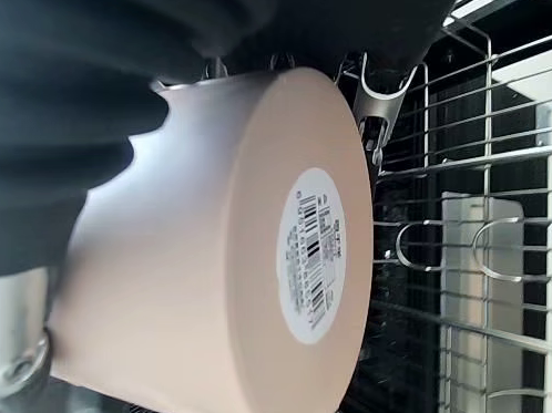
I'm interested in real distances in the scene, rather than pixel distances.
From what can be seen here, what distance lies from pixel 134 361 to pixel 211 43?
0.063 m

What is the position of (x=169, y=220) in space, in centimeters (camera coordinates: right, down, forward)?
(-2.1, 0.3, 6.8)

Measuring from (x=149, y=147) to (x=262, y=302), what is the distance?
0.041 m

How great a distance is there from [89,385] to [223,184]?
5.9 centimetres

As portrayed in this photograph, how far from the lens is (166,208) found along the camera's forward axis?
6.9cm

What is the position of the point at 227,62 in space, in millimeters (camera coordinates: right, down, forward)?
(-13, -39, 95)

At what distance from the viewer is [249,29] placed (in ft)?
0.212

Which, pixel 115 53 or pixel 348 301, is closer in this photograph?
pixel 115 53

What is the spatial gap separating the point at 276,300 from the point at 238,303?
0.045 feet

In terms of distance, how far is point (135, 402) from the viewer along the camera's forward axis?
0.268ft

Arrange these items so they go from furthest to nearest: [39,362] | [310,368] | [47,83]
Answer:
[310,368]
[39,362]
[47,83]

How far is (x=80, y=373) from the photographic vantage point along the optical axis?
0.080 metres

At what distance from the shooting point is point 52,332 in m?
0.078

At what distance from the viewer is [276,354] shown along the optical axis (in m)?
0.077

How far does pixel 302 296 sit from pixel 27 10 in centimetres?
7.4

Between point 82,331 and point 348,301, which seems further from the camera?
point 348,301

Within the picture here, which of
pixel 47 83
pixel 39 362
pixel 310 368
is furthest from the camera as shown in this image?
pixel 310 368

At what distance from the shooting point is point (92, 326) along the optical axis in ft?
0.242

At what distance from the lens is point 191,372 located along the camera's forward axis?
68 mm

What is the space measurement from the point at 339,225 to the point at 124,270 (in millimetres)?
63

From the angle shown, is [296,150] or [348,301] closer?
[296,150]

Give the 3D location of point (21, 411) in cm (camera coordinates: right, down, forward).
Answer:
(-5.1, 4.1, 7.1)

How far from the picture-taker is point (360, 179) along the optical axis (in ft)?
0.404
